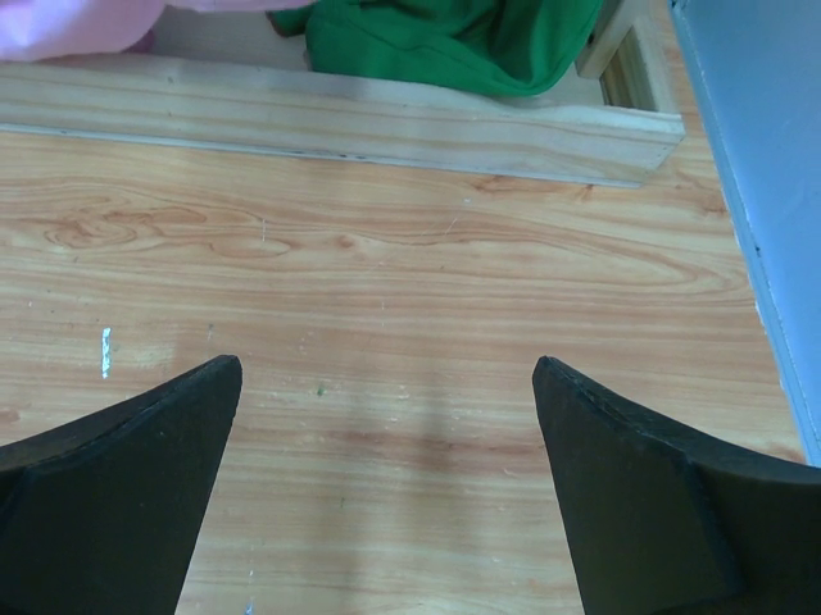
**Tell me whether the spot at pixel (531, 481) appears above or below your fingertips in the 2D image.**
The spot at pixel (531, 481) appears below the fingertips in the 2D image.

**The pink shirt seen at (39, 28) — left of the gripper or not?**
Yes.

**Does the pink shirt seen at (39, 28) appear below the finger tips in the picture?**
No.

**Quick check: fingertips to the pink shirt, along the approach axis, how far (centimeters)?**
The pink shirt: 14.3 centimetres.

